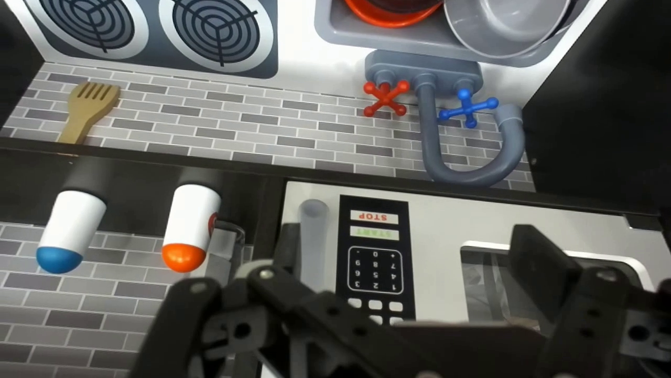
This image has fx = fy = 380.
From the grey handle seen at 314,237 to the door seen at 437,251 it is 8.3 centimeters.
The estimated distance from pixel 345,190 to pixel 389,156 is 18.6 centimeters.
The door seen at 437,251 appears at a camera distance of 24.8 centimeters.
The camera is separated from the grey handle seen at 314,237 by 22.2 centimeters.
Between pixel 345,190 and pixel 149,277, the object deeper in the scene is pixel 149,277.
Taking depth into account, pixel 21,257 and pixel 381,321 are 31.3 centimeters apart.
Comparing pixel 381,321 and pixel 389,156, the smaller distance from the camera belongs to pixel 381,321.
